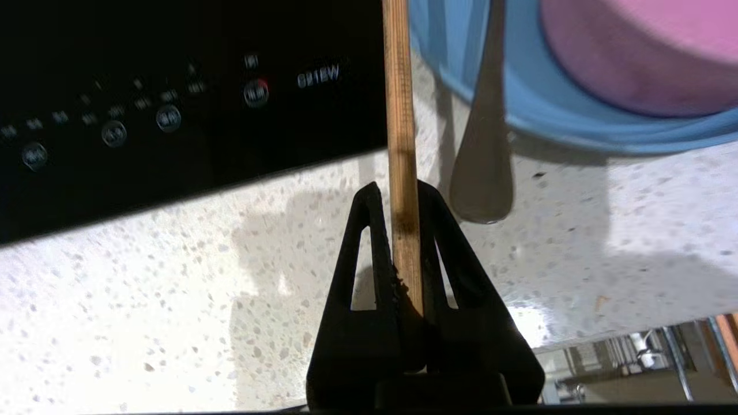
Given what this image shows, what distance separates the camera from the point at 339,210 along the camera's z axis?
0.587ft

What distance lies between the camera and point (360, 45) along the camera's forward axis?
0.624 feet

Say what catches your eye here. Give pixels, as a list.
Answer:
- pink bowl (640, 52)
- speckled counter (144, 300)
- blue plate (519, 109)
- fork (483, 172)
